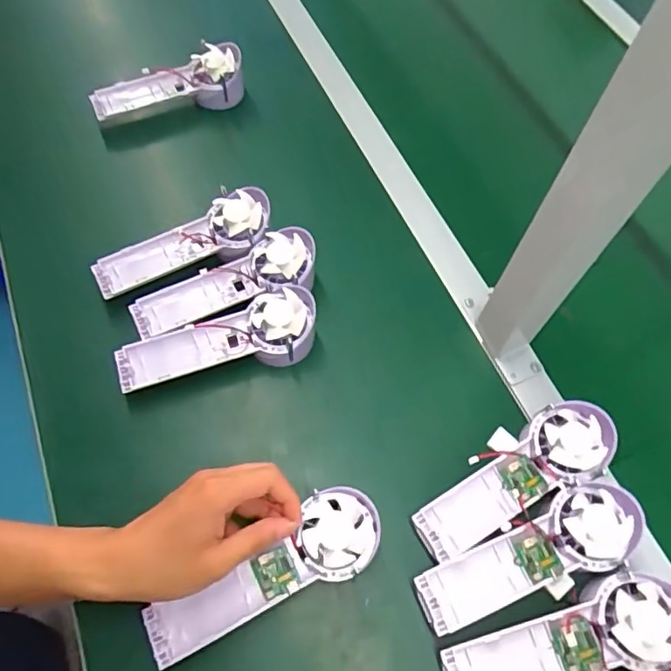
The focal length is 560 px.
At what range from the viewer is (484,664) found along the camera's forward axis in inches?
16.01

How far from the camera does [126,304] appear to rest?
0.506m

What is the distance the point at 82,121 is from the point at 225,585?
51.6cm

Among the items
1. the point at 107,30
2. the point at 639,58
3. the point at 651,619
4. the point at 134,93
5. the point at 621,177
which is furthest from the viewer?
the point at 107,30

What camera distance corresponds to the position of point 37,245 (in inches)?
25.09

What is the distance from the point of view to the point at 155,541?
14.67 inches

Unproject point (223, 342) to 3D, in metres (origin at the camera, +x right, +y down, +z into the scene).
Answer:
(-0.099, 0.006, 0.499)

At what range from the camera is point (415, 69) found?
4.751 feet

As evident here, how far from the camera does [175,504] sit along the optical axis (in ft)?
1.265

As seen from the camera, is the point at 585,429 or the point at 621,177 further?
the point at 585,429

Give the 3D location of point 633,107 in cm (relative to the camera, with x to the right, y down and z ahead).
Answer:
(16.7, -12.7, 30.6)

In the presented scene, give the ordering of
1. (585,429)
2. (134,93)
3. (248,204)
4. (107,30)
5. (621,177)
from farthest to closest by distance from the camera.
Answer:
(107,30)
(134,93)
(248,204)
(585,429)
(621,177)

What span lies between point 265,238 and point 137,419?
20.2 centimetres

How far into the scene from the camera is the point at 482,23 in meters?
1.248

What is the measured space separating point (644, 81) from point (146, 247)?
43.1 centimetres

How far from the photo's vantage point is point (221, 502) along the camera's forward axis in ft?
1.269

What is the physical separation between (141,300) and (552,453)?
1.234 ft

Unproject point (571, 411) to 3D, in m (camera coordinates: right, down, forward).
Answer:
(0.195, 0.062, 0.461)

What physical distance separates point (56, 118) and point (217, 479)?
1.551ft

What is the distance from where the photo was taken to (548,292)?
17.72 inches

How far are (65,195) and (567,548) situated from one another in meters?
0.620

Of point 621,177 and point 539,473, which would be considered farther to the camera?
point 539,473

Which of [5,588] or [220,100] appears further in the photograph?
[220,100]
